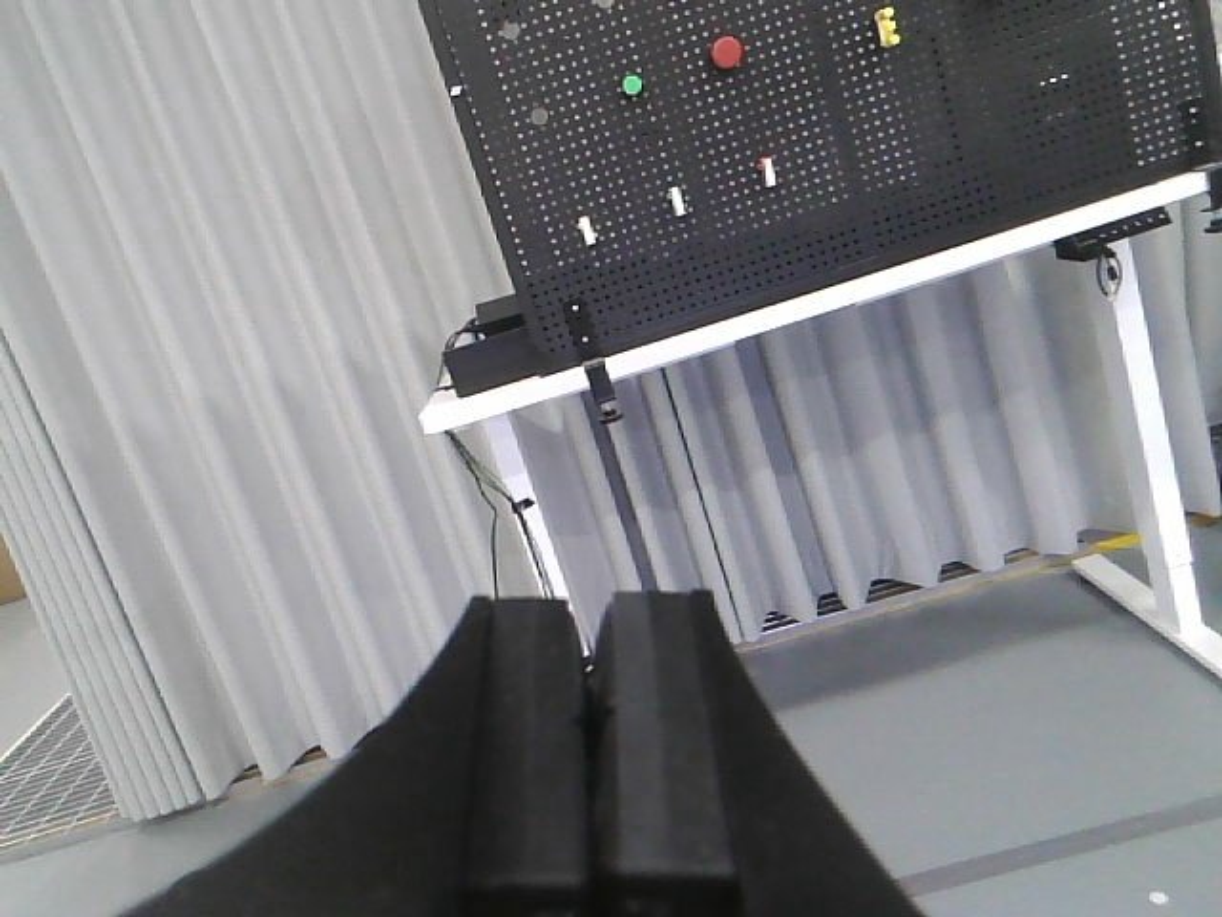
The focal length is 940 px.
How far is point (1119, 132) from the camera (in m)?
1.254
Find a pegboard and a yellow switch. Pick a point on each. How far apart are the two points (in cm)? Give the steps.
Pegboard: pixel (1012, 113), depth ≈ 124.3 cm
Yellow switch: pixel (884, 37), depth ≈ 121.0 cm
Difference across the image ≈ 19.8 cm
Depth difference = 124.3 − 121.0 = 3.3 cm
Total distance = √(difference across the image² + depth difference²) = √(19.8² + 3.3²) = 20.1 cm
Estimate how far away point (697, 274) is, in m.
1.271
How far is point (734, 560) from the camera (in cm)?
205.1
